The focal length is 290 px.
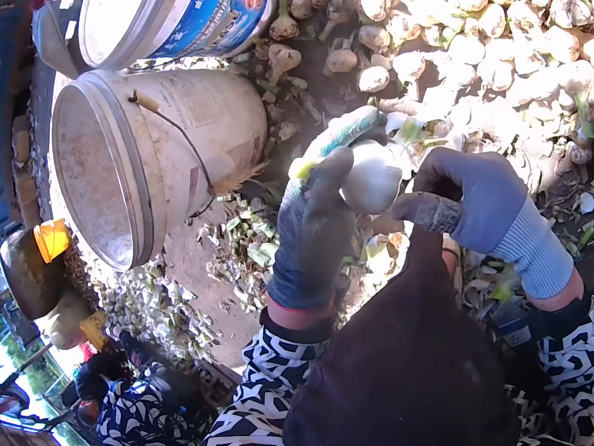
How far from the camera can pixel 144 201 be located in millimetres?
332

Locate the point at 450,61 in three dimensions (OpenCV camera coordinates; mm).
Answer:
(239, -268, 376)

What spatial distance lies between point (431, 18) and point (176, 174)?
43.0cm

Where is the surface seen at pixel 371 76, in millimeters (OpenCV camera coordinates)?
(110, -234, 411)

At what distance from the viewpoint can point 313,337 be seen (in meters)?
0.290

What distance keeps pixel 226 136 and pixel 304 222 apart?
31.6cm

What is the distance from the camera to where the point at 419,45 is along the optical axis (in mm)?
395

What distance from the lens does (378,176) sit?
0.227 meters

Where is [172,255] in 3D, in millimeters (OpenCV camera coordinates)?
(-440, 112, 954)

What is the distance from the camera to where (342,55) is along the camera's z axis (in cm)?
41.8

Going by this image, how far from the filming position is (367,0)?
328 millimetres

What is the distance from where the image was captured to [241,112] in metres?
0.497

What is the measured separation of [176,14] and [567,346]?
0.602 m

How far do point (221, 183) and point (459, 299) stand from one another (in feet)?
1.612

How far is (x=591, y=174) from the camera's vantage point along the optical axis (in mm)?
311

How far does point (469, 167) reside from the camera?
0.185 m

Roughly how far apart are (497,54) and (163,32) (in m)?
0.492
